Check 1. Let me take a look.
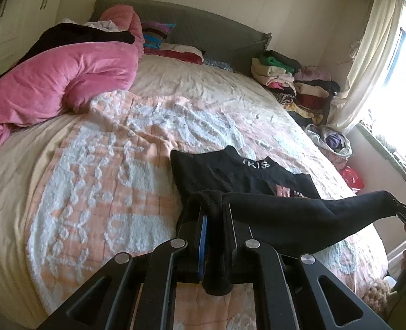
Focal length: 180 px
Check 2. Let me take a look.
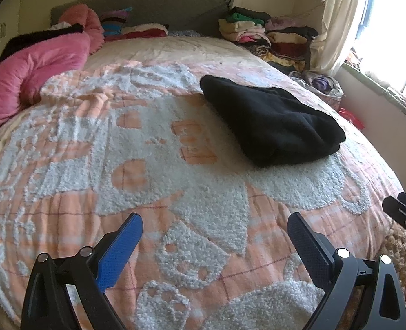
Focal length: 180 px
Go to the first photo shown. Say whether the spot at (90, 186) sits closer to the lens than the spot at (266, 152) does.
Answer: Yes.
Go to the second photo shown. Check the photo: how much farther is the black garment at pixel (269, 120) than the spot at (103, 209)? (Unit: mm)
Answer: 54 millimetres.
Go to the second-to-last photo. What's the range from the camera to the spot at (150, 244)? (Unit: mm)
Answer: 222 millimetres.
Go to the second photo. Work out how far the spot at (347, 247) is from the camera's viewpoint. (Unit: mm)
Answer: 163 millimetres.
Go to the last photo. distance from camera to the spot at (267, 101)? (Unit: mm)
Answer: 270 millimetres.
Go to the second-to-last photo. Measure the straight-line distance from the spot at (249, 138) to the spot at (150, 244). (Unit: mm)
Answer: 467 millimetres.
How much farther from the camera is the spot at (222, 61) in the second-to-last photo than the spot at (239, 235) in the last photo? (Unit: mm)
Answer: 1610 millimetres.
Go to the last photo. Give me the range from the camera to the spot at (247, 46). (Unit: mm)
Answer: 1379 millimetres.
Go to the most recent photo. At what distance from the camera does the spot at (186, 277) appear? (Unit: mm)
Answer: 131 millimetres.
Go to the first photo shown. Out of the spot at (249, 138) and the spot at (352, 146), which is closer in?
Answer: The spot at (249, 138).
